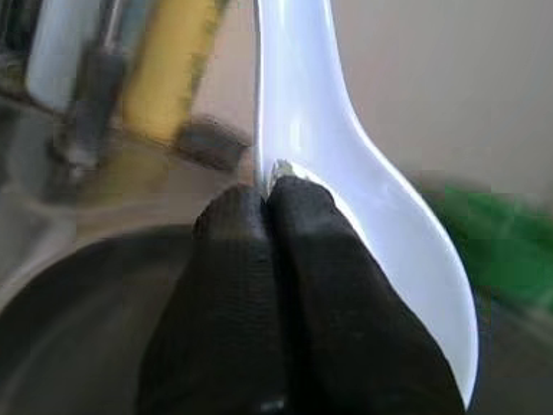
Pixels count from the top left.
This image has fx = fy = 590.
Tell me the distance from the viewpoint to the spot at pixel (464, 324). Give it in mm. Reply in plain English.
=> Measured from the camera, the spot at pixel (464, 324) is 137 millimeters away.
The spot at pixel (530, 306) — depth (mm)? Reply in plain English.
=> The spot at pixel (530, 306) is at a depth of 427 millimeters.
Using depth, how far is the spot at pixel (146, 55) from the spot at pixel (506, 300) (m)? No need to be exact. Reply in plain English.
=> The actual distance between the spot at pixel (146, 55) and the spot at pixel (506, 300) is close to 0.31 meters.
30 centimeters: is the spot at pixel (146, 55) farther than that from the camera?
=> yes
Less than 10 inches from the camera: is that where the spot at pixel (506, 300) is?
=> no
